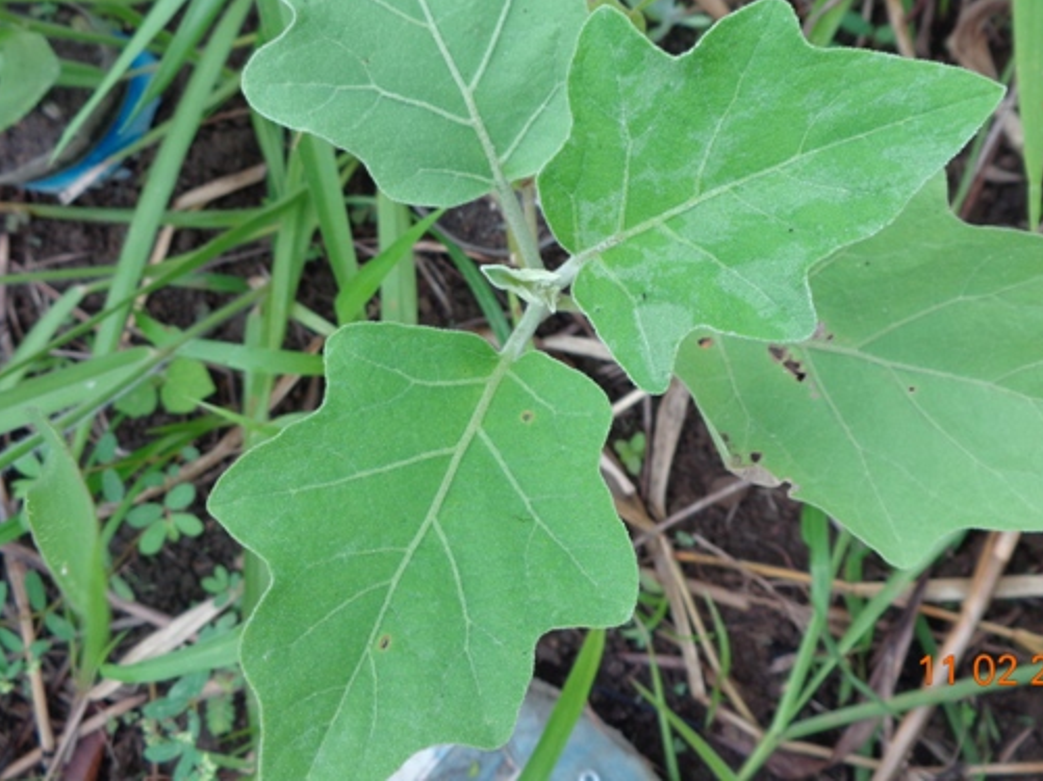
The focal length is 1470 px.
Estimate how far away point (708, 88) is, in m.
0.338
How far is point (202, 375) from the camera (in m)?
0.545
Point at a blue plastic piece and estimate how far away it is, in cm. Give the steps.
Position in the image: (113, 136)
Edges: (63, 192), (157, 61)
Apparent size = sqrt((157 - 63)**2 + (192 - 61)**2) = 161 px
Physical size ~ 6.1 cm
Depth = focal length * physical size / apparent size = 1470 * 6.1 / 161 = 55.7 cm
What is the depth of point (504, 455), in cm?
35.9
